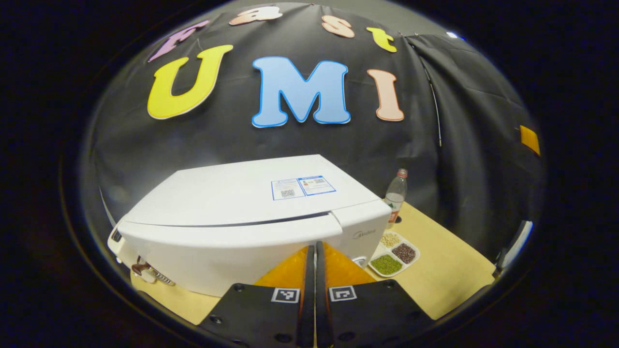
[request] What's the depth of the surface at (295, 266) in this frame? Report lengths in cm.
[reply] ~9.9 centimeters.
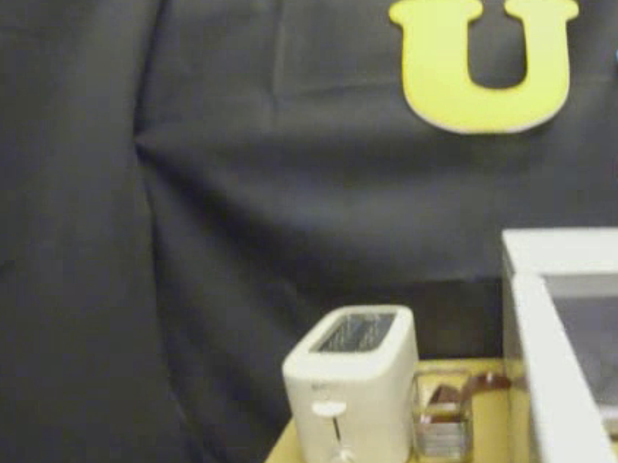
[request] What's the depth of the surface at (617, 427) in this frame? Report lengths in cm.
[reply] ~45.3 centimeters.
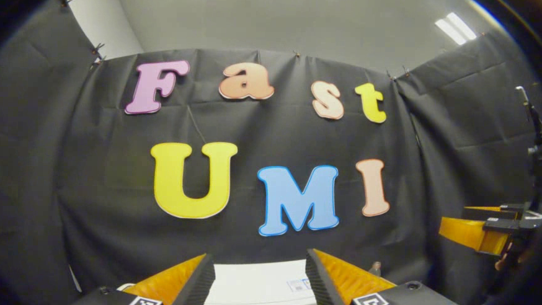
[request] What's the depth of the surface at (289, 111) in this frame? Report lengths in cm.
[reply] ~91.2 centimeters.
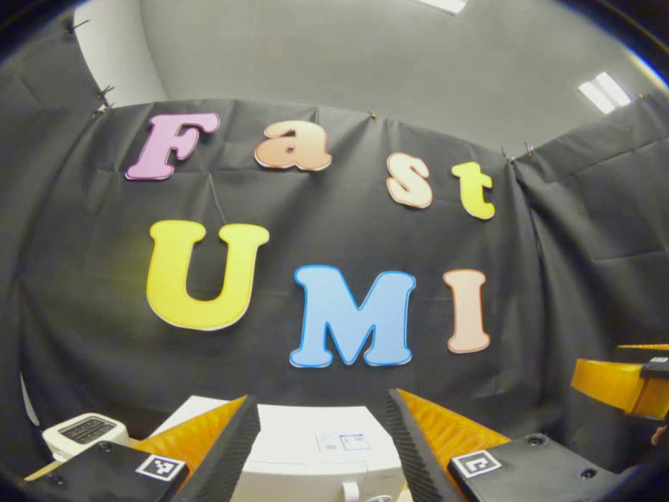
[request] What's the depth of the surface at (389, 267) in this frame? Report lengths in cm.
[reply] ~83.0 centimeters.
